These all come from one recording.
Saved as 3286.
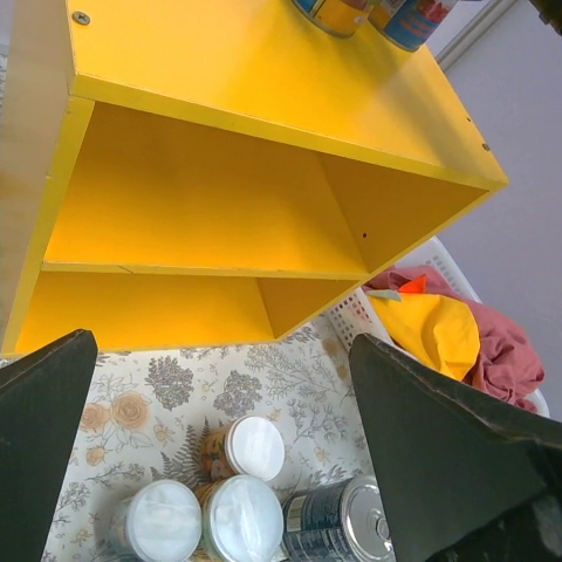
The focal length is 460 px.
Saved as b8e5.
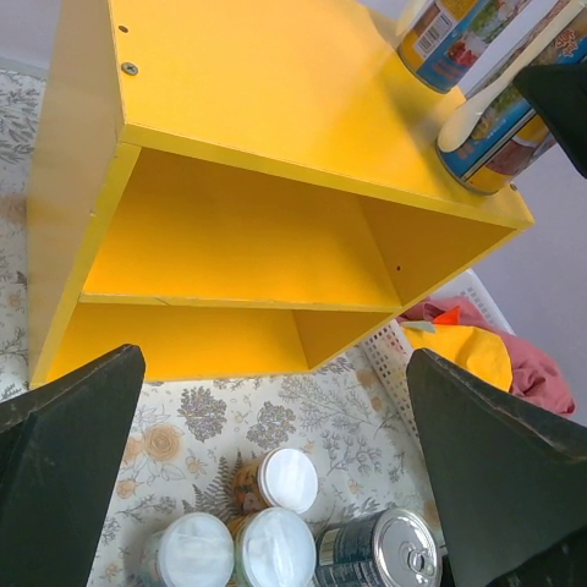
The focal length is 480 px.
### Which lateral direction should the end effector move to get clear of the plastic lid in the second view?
right

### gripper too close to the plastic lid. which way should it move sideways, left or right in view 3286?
right

